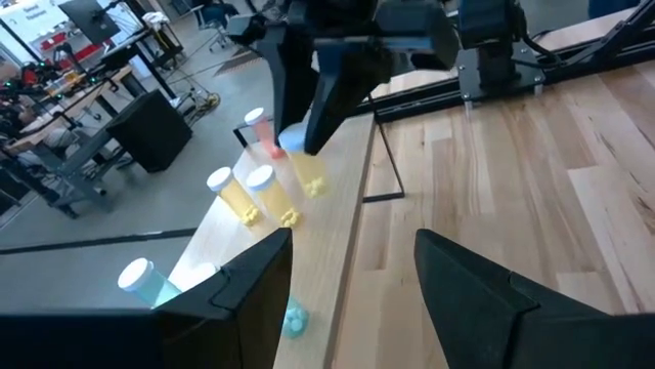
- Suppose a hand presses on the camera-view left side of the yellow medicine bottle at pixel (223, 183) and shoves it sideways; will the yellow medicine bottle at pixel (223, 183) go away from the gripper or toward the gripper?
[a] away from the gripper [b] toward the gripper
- [b] toward the gripper
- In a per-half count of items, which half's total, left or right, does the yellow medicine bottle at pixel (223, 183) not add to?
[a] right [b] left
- [a] right
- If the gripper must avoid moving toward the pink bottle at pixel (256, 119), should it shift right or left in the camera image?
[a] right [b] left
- [a] right
